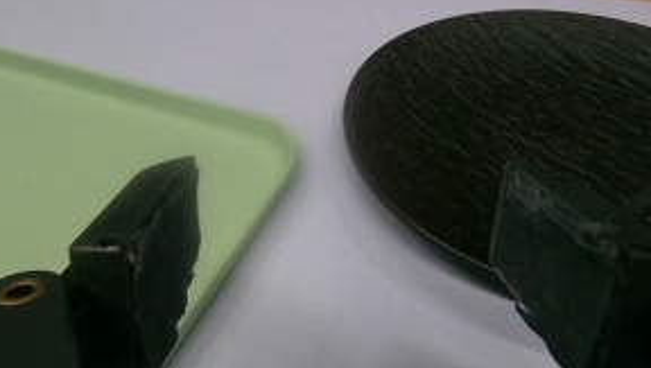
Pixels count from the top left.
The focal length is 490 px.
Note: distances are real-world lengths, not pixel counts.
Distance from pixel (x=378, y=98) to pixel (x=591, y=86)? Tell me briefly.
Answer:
About 11.8 centimeters apart.
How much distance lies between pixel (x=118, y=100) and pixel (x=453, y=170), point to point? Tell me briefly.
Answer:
Just about 20.5 centimeters.
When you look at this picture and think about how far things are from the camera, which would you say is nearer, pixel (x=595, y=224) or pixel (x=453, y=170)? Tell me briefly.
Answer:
It's pixel (x=595, y=224).
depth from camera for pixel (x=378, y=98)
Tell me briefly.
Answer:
That's 26.6 centimeters.
